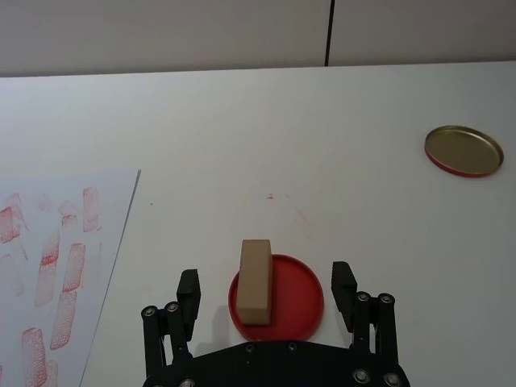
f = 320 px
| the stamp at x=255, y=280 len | 2.1 in |
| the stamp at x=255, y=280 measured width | 0.8 in |
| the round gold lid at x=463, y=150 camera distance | 11.1 in |
